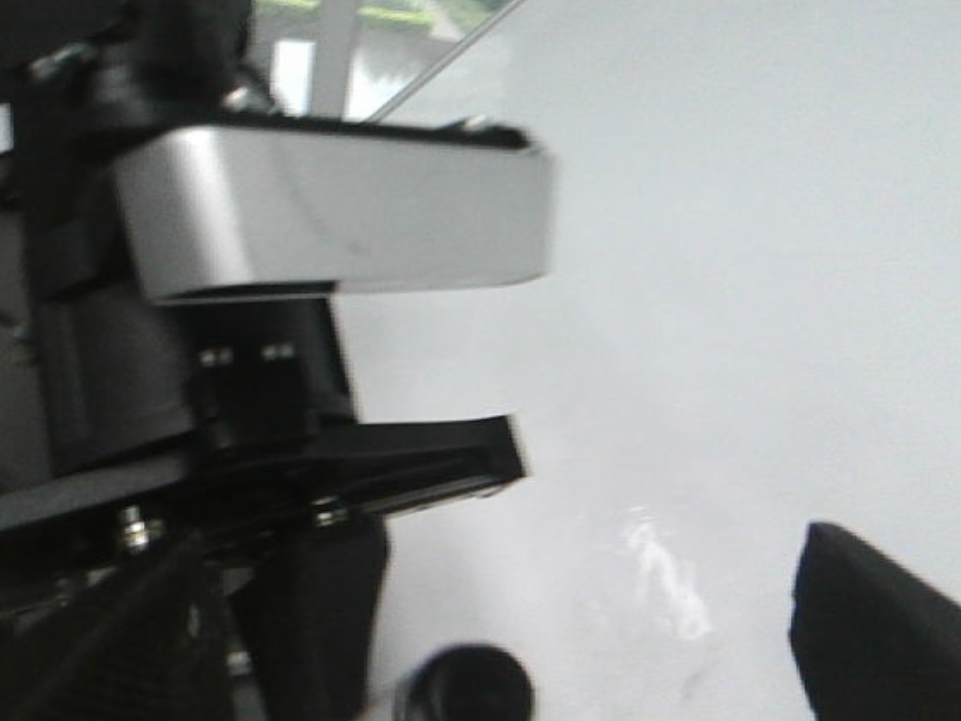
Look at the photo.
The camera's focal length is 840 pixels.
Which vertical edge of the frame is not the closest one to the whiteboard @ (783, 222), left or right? left
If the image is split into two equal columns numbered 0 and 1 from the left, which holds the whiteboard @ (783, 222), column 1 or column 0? column 1
